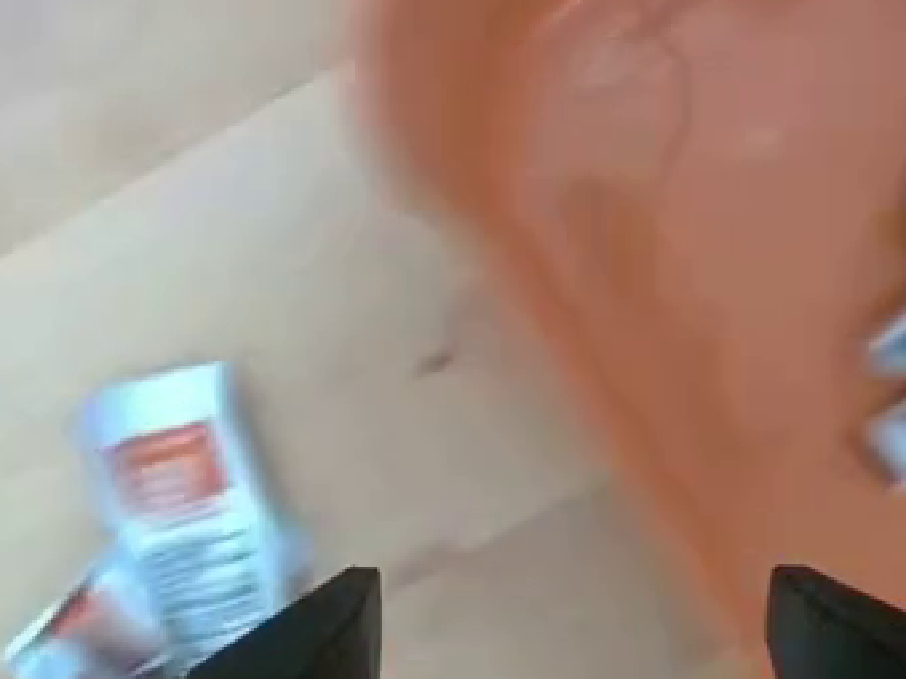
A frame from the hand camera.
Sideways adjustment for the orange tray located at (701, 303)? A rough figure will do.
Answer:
right: 31 millimeters
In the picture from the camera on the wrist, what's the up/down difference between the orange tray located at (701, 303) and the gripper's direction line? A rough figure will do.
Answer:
up: 23 millimeters
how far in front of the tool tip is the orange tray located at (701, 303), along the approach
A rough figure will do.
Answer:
roughly 74 millimeters
